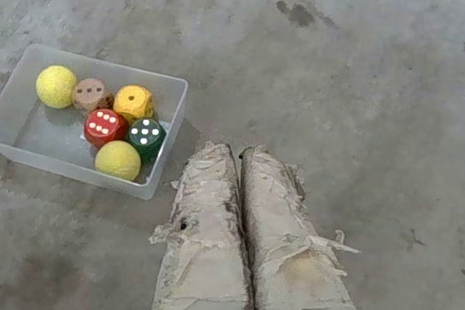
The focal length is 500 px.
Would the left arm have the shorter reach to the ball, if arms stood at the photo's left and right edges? Yes
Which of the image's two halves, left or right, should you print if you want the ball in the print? Left
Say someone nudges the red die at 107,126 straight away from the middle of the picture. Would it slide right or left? Left
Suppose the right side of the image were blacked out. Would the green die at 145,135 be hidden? No
